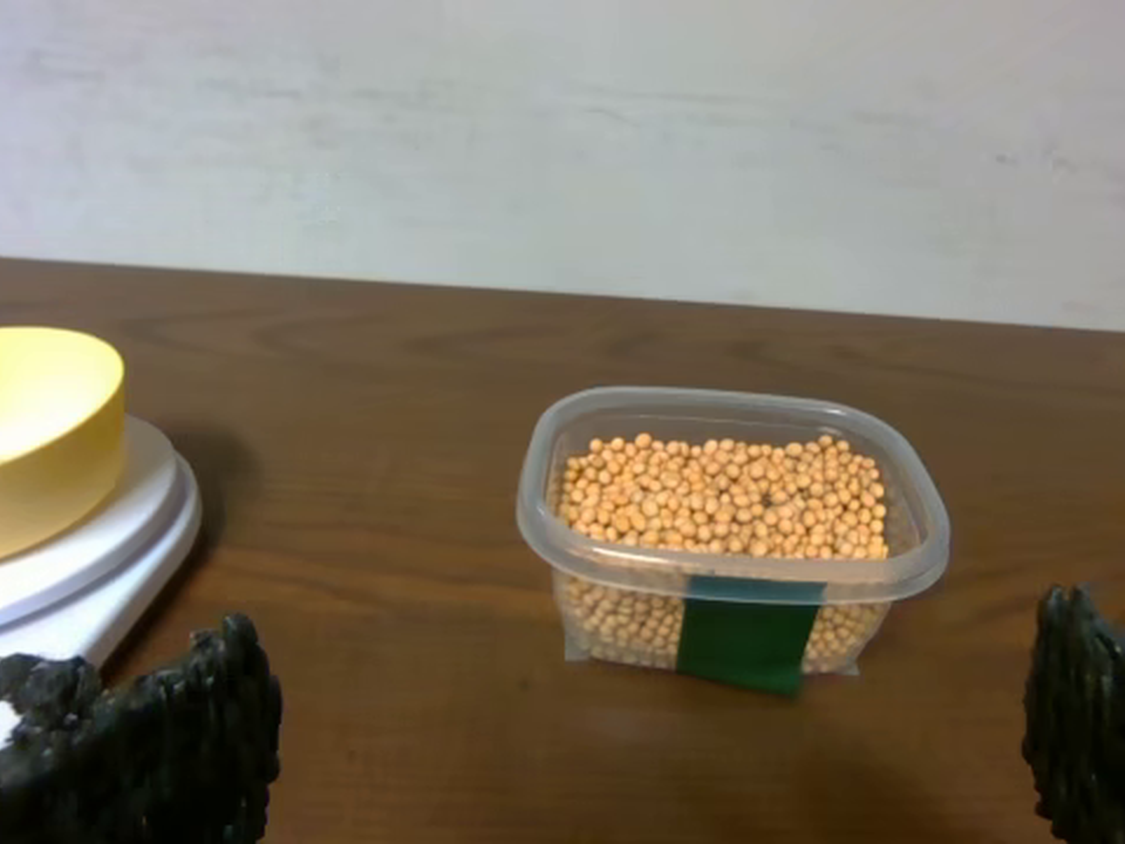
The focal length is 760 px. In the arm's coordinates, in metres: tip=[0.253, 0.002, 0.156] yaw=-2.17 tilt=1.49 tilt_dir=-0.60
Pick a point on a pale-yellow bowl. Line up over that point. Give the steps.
Pale-yellow bowl: at (8, 395)
Spot straight below the gripper: below the picture
Offset right in the picture ≈ -0.269 m
Offset up in the picture ≈ 0.224 m
Picture right, in the arm's axes = (cos(yaw), sin(yaw)) = (cos(-2.17), sin(-2.17)) = (-0.564, -0.826)
Picture up, in the arm's axes = (-sin(yaw), cos(yaw)) = (0.826, -0.564)
Move = offset right · picture right + offset up · picture up = -0.269 · (-0.564, -0.826) + 0.224 · (0.826, -0.564) = (0.337, 0.096) m
Goal = tip + move = (0.253, 0.002) + (0.337, 0.096) = (0.590, 0.098) m
Distance to move = √(0.337² + 0.096²) = 0.350 m
Lined up already (within 0.02 m)? 0.350 ≥ 0.02, so no
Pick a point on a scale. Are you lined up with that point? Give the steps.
Scale: at (55, 601)
Spot straight below the gripper: below the picture
Offset right in the picture ≈ -0.203 m
Offset up in the picture ≈ 0.138 m
Picture right, in the arm's axes = (cos(yaw), sin(yaw)) = (cos(-2.17), sin(-2.17)) = (-0.564, -0.826)
Picture up, in the arm's axes = (-sin(yaw), cos(yaw)) = (0.826, -0.564)
Move = offset right · picture right + offset up · picture up = -0.203 · (-0.564, -0.826) + 0.138 · (0.826, -0.564) = (0.228, 0.090) m
Goal = tip + move = (0.253, 0.002) + (0.228, 0.090) = (0.481, 0.092) m
Distance to move = √(0.228² + 0.090²) = 0.245 m
Lined up (within 0.02 m)? 0.245 ≥ 0.02, so no
